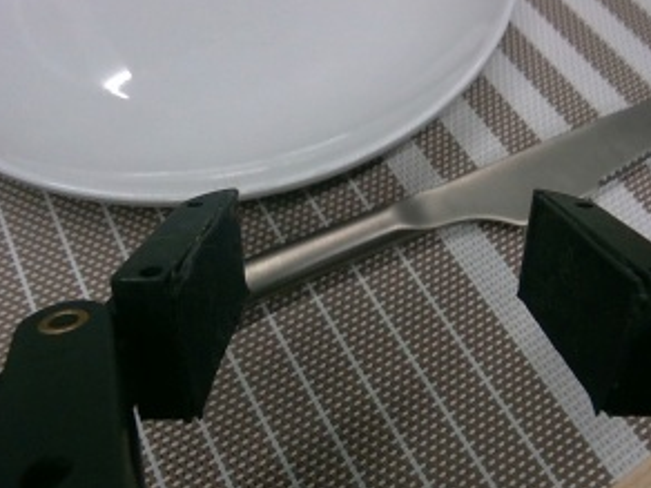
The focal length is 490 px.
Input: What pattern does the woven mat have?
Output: Brown and white stripes
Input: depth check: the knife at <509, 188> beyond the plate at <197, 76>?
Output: Nope.
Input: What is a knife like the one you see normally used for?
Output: It is normally used for cutting food at the table.
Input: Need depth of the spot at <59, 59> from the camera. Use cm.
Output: Maybe 17.3 cm.
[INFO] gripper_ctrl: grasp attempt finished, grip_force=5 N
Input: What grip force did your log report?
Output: 5 N
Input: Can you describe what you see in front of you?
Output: A metal knife lies on a striped brown and white woven mat, next to a smooth white plate. My dark gripper fingers are at the left and right of the view, on either side of part of the knife.
